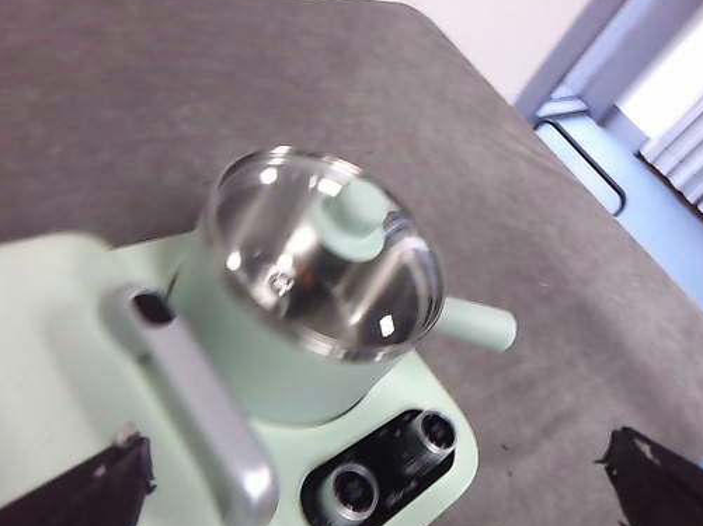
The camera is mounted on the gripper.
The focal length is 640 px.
Horizontally speaking, is the lid at (309, 237) right of the tool tip? Reply YES or NO. -> NO
How far in front of the tool tip does the lid at (309, 237) sit along the gripper's pointing direction, ignoring sideways offset? A rough figure will do. -> approximately 0.26 m
